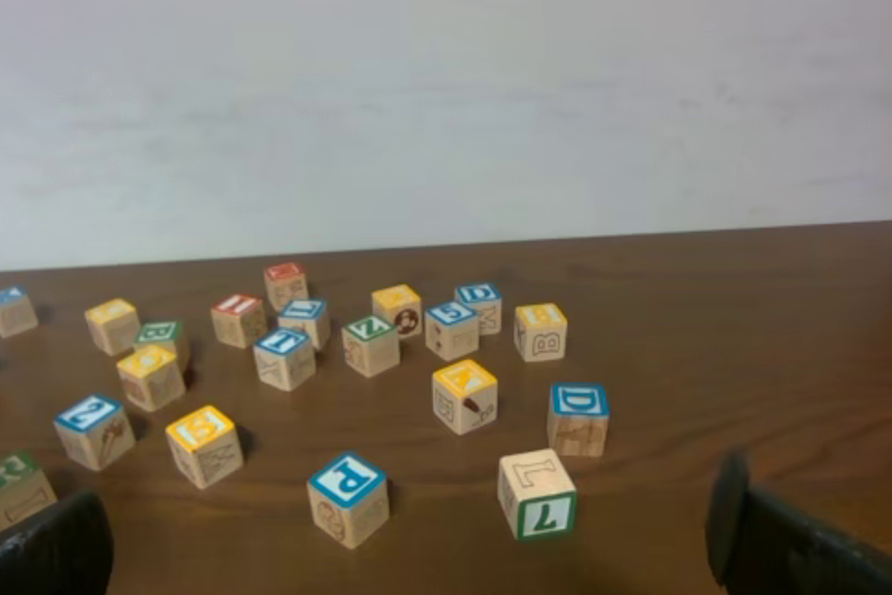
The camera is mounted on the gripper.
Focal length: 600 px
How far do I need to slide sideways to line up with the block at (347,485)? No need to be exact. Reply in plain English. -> Relative to the jaws, the side-to-side position of the block at (347,485) is 3 centimeters to the left.
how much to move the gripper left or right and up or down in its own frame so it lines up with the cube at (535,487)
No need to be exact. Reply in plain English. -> To center the cube at (535,487) on the tool axis, the gripper moves 6 centimeters to the right and 12 centimeters down.
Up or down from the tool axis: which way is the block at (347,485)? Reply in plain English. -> In the tool frame, the vertical direction toward the block at (347,485) is down.
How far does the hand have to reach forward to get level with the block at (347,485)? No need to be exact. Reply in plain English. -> The approach depth from the fingertips to the block at (347,485) is about 16 centimeters.
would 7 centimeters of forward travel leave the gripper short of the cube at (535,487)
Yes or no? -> yes
